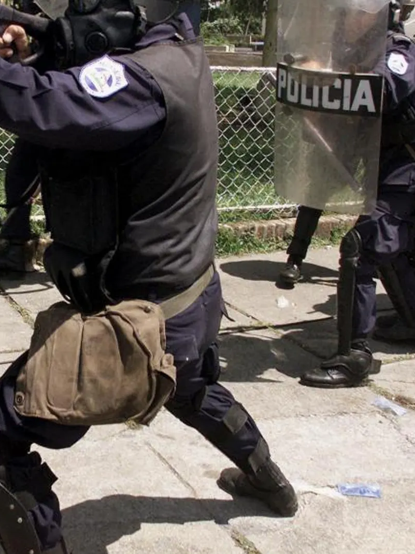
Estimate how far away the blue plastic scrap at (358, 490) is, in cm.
361.9
